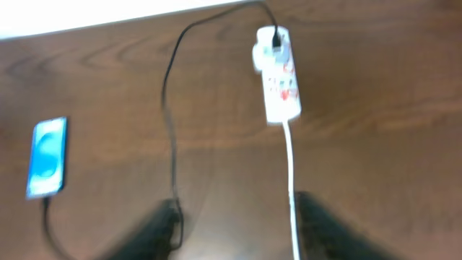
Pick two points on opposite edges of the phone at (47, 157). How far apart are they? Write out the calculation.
True span ≈ 16.3 cm
Opposite edges: (43, 197), (52, 119)
Span in pixels = √((52 − 43)² + (197 − 119)²) = 79 px
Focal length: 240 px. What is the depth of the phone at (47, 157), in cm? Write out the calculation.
Distance from the camera = focal length × true span ÷ span in pixels = 240 × 16.3 ÷ 79 = 49.5 cm
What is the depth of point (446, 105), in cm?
43.0
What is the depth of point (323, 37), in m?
0.506
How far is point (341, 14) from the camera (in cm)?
51.8
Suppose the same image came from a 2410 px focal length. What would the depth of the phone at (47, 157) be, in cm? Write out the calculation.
Distance from the camera = focal length × true span ÷ span in pixels = 2410 × 16.3 ÷ 79 = 497.3 cm
